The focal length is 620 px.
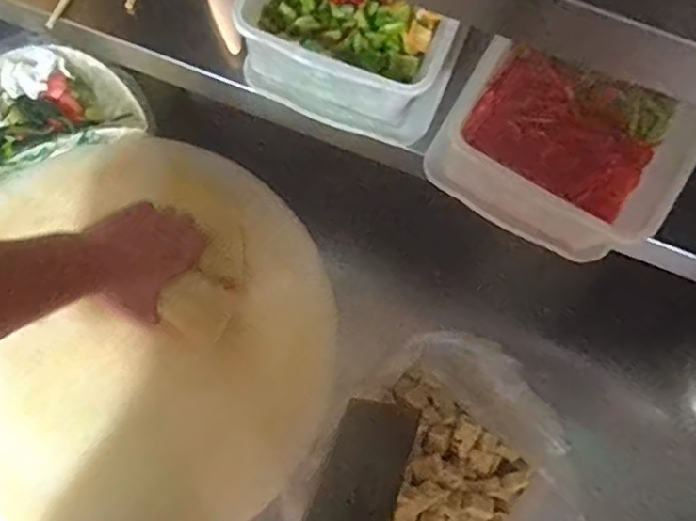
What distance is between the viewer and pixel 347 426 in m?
0.538

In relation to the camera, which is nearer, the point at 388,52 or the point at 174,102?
the point at 388,52

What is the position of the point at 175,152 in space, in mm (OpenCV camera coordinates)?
(-201, -125, 707)

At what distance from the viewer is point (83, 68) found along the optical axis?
28.75 inches

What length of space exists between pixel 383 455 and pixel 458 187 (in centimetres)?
24.4

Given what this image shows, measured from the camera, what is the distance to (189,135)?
80.9 centimetres

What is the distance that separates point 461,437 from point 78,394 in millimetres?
421

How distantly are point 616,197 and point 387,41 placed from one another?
234 millimetres

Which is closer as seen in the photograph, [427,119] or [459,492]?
[427,119]

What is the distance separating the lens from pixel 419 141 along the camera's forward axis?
57.6 cm

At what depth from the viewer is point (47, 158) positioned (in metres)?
0.681

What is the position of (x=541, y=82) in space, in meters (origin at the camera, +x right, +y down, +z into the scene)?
(0.161, -0.152, 0.577)

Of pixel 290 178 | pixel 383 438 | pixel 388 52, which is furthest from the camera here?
pixel 290 178

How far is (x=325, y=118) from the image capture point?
1.918 feet

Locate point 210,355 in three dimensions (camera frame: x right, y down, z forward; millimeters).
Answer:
(-146, 101, 633)

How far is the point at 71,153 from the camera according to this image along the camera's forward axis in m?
0.685

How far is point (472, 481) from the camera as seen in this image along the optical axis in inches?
26.71

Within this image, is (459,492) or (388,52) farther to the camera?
(459,492)

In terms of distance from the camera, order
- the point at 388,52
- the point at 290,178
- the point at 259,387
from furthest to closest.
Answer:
the point at 290,178
the point at 259,387
the point at 388,52

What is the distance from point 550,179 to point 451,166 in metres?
0.081

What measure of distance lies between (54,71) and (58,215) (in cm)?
19.6

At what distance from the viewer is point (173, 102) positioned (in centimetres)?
78.3

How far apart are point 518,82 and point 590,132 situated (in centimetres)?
7.4
